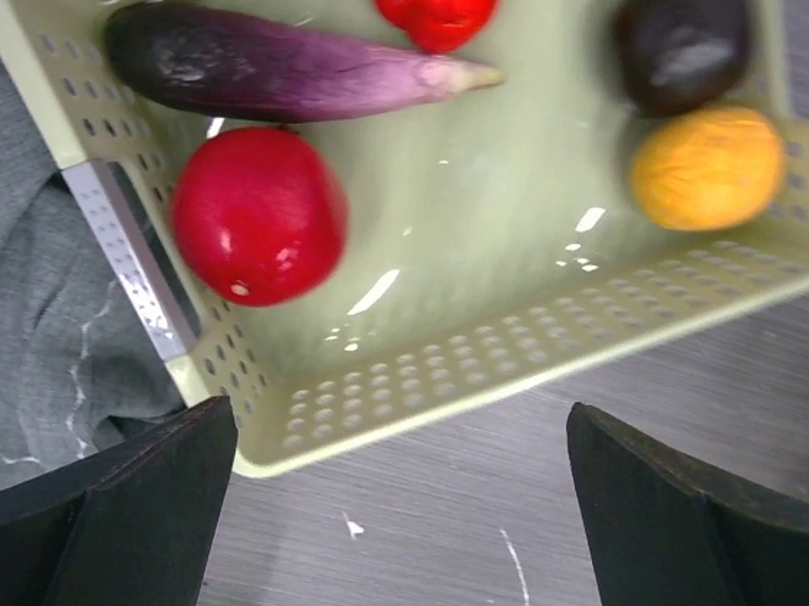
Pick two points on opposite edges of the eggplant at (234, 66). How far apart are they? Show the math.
Actual span ≈ 13.2 cm
Opposite edges: (104, 40), (418, 103)
Apparent span = √((418 - 104)² + (103 - 40)²) = 320 px
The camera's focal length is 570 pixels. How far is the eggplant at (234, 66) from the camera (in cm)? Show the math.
Distance = focal length · actual span / apparent span = 570 · 13.2 / 320 = 23.5 cm
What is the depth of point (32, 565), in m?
0.07
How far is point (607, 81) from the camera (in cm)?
27.9
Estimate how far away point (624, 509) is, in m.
0.11
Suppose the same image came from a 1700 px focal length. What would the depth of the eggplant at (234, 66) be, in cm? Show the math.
Distance = focal length · actual span / apparent span = 1700 · 13.2 / 320 = 70.1 cm
